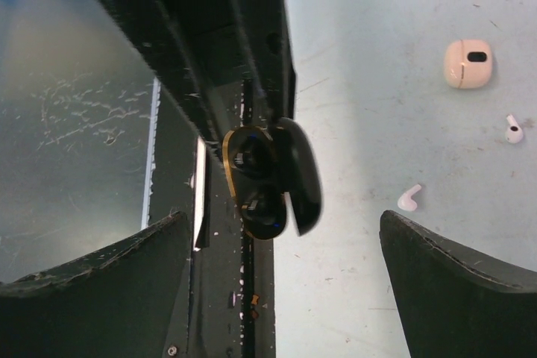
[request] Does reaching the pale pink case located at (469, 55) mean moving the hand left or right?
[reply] Right.
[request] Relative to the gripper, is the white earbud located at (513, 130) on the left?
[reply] Nope.
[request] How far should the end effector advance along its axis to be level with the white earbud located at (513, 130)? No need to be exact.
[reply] Roughly 0.15 m.
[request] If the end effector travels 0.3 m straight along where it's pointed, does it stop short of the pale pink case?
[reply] Nope.
